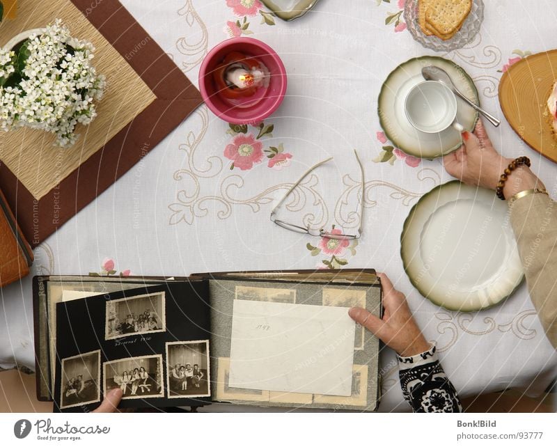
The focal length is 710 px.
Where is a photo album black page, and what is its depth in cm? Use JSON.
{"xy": [134, 347], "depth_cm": 103.6}
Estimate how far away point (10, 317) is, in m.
1.039
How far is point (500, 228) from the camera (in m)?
1.054
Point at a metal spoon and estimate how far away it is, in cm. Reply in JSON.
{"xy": [448, 82], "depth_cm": 104.3}
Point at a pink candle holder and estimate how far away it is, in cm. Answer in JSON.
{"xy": [234, 96], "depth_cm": 102.7}
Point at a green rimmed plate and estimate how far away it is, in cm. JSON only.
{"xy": [460, 248], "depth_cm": 105.4}
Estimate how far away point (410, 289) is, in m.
1.054
